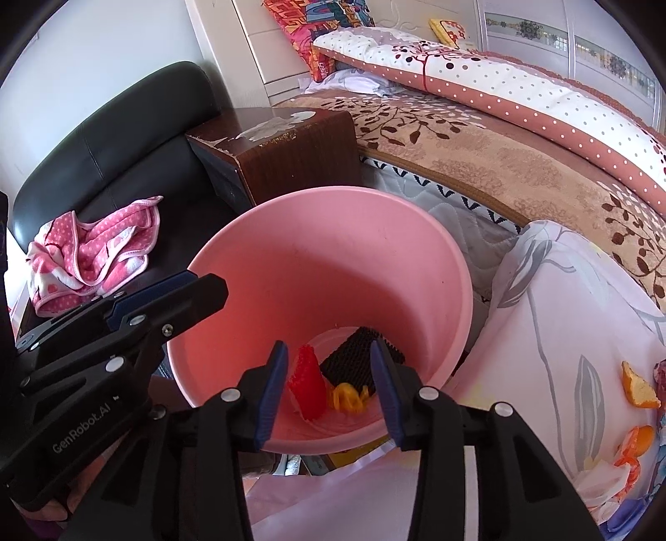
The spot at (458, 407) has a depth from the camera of 3 in.
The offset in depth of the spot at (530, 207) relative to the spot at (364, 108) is -9 in.
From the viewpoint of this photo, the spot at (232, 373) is 9 in away.
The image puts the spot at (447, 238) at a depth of 7 in.
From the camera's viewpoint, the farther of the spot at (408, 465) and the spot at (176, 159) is the spot at (176, 159).
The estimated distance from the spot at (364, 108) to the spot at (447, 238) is 18 in.
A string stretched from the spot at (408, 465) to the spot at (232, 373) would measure 7 in.
